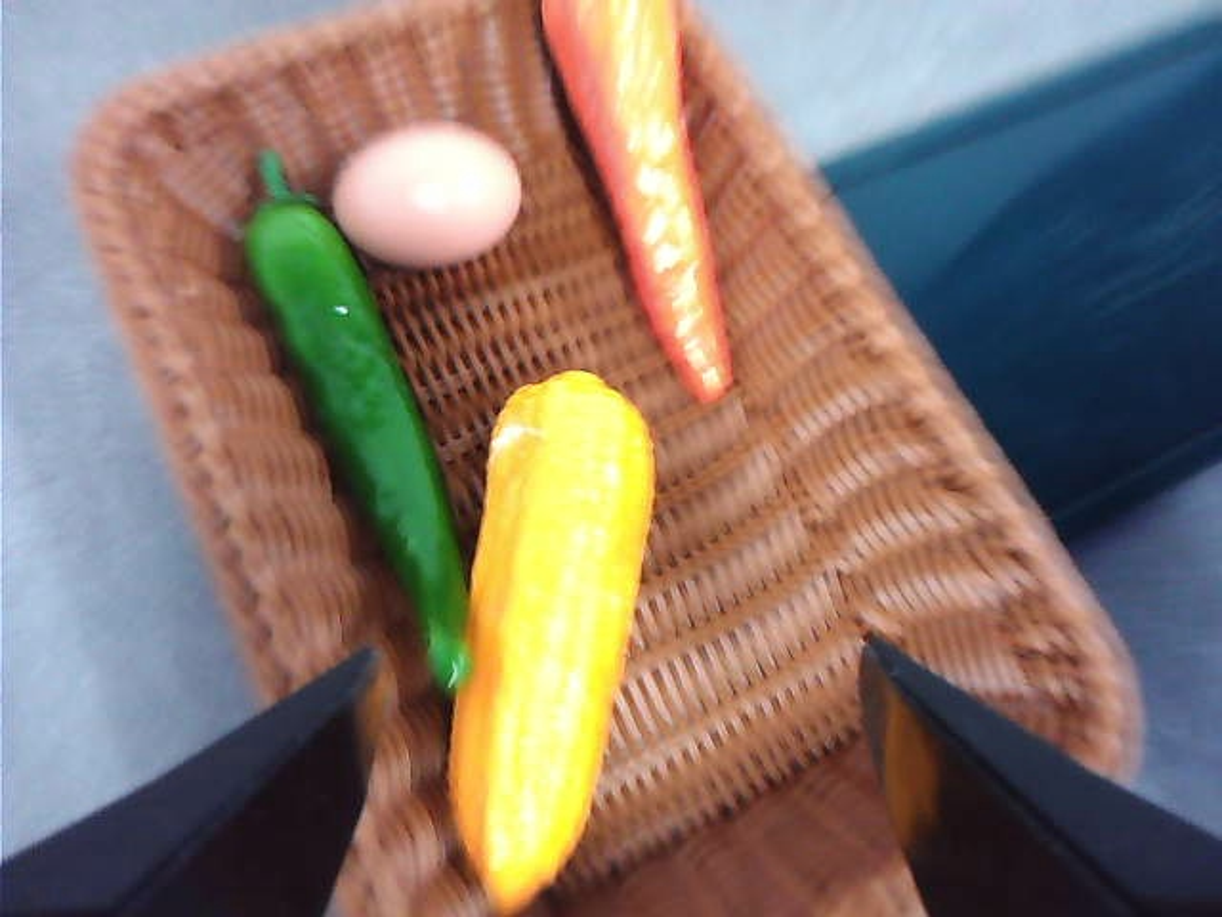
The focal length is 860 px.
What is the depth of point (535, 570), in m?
0.226
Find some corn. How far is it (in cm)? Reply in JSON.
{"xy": [552, 623], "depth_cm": 22.3}
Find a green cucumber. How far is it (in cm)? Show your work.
Position in the image: (361, 400)
Opposite edges: (322, 439), (415, 398)
Size in pixels = √((415 - 322)² + (439 - 398)²) = 102 px
Actual size ≈ 3.0 cm
Depth = focal length × actual size / size in pixels = 860 × 3.0 / 102 = 25.3 cm
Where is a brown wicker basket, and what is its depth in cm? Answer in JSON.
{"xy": [917, 497], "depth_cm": 25.3}
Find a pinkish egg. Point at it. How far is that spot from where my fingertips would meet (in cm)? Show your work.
Where the fingertips would meet: pixel (632, 667), depth ≈ 12.3 cm
Pinkish egg: pixel (426, 193), depth ≈ 26.8 cm
Ahead = object depth - fingertip depth = 26.8 - 12.3 = 14.5 cm
Right of the fingertips ≈ -6.2 cm
Down from the fingertips ≈ -11.2 cm
Total distance = √(ahead² + right² + down²) = √(14.5² + (-6.2)² + (-11.2)²) = 19.3 cm
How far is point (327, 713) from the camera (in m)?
0.102
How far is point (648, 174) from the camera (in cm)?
27.0
